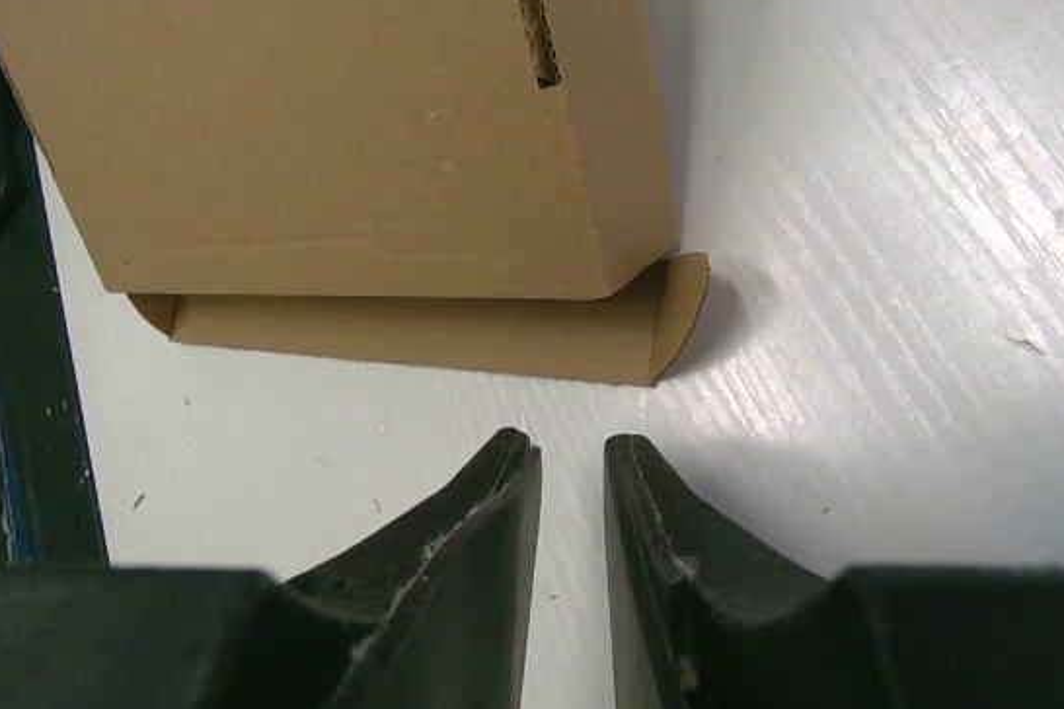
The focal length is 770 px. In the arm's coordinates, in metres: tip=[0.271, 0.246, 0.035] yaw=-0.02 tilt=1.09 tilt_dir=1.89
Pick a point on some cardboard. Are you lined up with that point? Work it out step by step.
Cardboard: pixel (295, 94)
Going straight down, the gripper lands at: (639, 448)
Offset right in the image: about -0.060 m
Offset up in the image: about 0.079 m
Image right, in the arm's axes = (cos(yaw), sin(yaw)) = (cos(-0.02), sin(-0.02)) = (1.000, -0.020)
Image up, in the arm's axes = (-sin(yaw), cos(yaw)) = (0.020, 1.000)
Move = offset right * image right + offset up * image up = -0.060 * (1.000, -0.020) + 0.079 * (0.020, 1.000) = (-0.058, 0.080) m
Target = tip + move = (0.271, 0.246) + (-0.058, 0.080) = (0.213, 0.326) m
Distance to move = sqrt((-0.058)^2 + 0.080^2) = 0.099 m
Lined up (within 0.02 m)? 0.099 >= 0.02, so no
